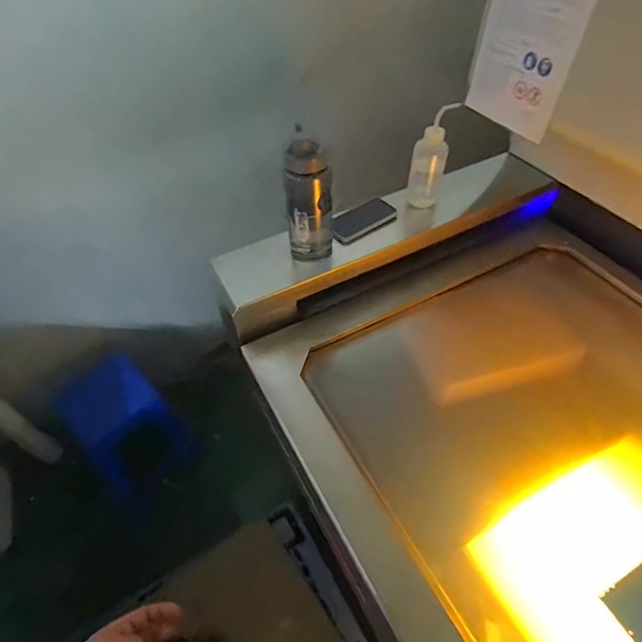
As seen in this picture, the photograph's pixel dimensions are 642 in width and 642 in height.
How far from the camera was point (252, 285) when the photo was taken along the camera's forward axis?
2.993 feet

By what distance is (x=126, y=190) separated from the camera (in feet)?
4.683

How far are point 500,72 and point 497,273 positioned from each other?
1.447ft

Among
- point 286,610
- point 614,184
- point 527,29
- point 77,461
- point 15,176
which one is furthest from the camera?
point 77,461

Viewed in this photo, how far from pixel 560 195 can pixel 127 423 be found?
5.978ft

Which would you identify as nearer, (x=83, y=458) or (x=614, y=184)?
(x=614, y=184)

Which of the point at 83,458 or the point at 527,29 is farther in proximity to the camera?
the point at 83,458

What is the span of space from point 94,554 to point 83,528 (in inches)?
4.14

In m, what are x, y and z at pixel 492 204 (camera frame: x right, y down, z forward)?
(0.426, -0.289, 1.040)

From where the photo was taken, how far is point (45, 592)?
153.7cm

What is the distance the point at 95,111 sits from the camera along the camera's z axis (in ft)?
3.882

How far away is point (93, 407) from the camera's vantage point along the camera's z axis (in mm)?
1748

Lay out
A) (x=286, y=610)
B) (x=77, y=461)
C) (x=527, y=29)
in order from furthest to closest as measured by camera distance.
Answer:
(x=77, y=461)
(x=286, y=610)
(x=527, y=29)

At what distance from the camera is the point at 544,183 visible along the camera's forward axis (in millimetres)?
1040

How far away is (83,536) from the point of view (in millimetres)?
1654

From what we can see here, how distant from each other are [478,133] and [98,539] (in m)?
1.958

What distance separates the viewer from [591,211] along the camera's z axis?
1.057 metres

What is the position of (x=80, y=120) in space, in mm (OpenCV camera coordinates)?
(-673, -559, 1168)

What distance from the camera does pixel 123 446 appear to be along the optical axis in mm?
1809

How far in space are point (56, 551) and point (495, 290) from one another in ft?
5.949

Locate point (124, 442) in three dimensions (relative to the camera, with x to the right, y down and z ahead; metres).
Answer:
(-0.854, 0.529, 1.817)

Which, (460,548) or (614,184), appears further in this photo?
(614,184)

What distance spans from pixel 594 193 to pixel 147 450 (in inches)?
74.74
